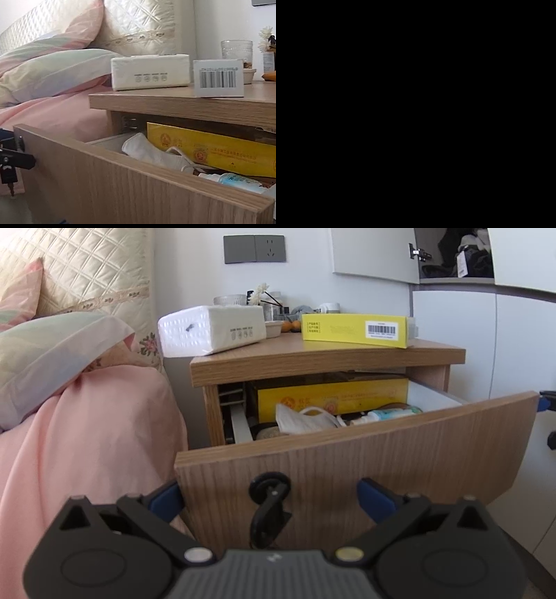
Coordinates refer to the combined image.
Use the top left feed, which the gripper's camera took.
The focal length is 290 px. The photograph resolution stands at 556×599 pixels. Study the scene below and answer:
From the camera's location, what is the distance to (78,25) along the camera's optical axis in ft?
3.04

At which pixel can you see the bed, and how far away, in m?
[22, 95], 0.625 m

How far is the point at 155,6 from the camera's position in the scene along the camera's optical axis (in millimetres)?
782

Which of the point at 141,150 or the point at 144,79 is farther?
the point at 144,79

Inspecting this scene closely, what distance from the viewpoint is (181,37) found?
786mm

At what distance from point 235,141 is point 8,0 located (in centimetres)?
237.8

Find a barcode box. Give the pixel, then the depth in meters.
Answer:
(220, 78), 0.285 meters

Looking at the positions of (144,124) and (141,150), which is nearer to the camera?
(141,150)

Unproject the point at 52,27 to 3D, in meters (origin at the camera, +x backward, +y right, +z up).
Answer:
(-1.248, -0.389, 0.391)

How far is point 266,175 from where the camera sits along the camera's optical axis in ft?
1.04

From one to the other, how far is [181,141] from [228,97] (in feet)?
0.46

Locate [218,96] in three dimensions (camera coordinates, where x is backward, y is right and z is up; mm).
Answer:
(-289, 81, 17)

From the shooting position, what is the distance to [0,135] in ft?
1.33

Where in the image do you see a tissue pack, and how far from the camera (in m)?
(151,71), 0.496 m

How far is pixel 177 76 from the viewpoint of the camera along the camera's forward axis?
1.631 feet

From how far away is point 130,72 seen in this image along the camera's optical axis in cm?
49.5

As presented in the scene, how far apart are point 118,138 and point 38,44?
47.4cm

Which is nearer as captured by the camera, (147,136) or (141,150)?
(141,150)

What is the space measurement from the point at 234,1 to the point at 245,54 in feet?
0.69

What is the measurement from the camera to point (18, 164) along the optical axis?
321mm
